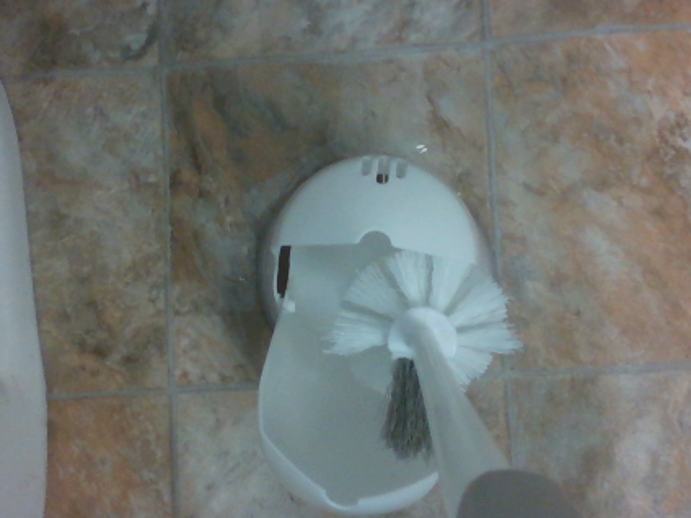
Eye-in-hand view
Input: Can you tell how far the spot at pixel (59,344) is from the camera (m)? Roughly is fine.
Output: Maybe 0.59 m.
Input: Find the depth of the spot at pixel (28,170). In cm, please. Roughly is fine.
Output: 60 cm or so.
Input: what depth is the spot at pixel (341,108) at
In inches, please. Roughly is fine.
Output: Around 23 in.
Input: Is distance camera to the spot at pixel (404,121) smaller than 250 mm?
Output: no
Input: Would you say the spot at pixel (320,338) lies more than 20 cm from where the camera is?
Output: yes
